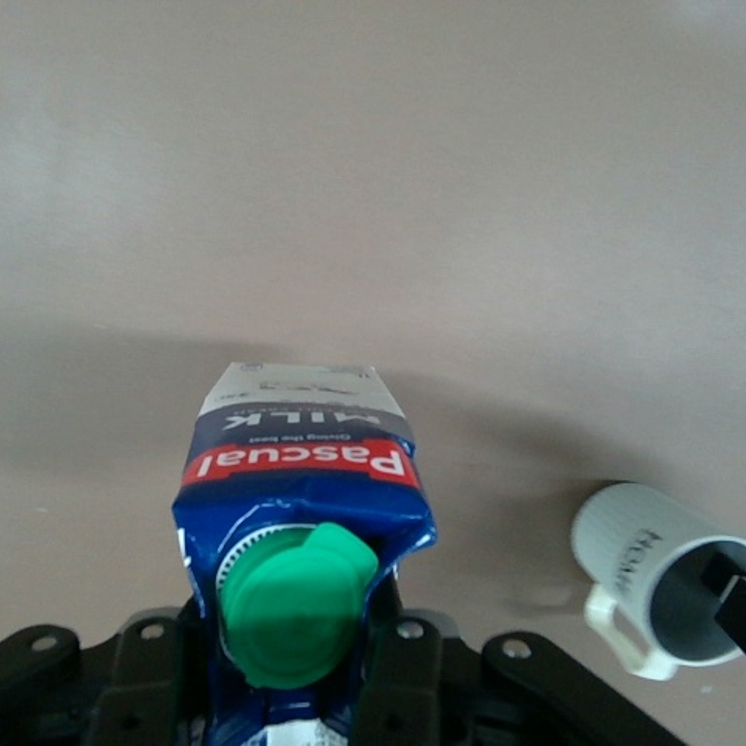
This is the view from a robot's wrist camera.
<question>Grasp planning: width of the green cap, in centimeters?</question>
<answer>2.9 cm</answer>
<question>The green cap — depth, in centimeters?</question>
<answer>12.2 cm</answer>
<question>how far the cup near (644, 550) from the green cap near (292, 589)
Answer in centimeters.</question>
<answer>30.5 cm</answer>
